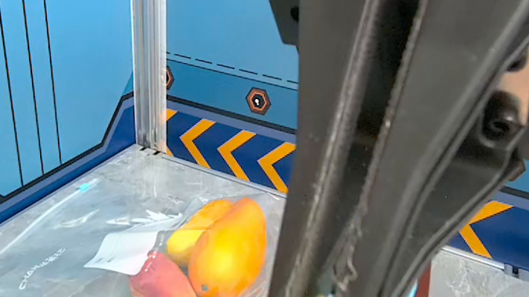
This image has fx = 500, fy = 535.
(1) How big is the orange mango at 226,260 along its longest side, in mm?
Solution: 113 millimeters
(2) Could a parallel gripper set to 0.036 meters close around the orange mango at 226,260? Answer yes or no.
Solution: no
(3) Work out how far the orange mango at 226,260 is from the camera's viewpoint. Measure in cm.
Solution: 54.5 centimeters
